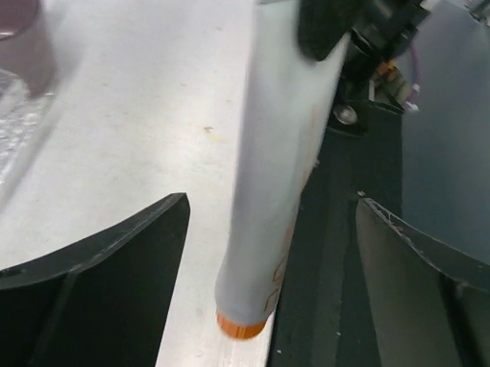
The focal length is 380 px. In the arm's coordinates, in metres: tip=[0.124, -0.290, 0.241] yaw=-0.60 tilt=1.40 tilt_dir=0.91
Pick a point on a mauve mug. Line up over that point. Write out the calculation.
Mauve mug: at (14, 44)
Going straight down, the gripper lands at: (270, 205)
Gap right in the image ≈ -0.173 m
Gap up in the image ≈ 0.161 m
Image right, in the arm's axes = (cos(yaw), sin(yaw)) = (cos(-0.60), sin(-0.60)) = (0.825, -0.565)
Image up, in the arm's axes = (-sin(yaw), cos(yaw)) = (0.565, 0.825)
Move = gap right × image right + gap up × image up = -0.173 × (0.825, -0.565) + 0.161 × (0.565, 0.825) = (-0.052, 0.231) m
New position = tip + move = (0.124, -0.290) + (-0.052, 0.231) = (0.072, -0.059) m
Distance to move = √((-0.052)² + 0.231²) = 0.237 m
Lined up already (within 0.02 m)? 0.237 ≥ 0.02, so no
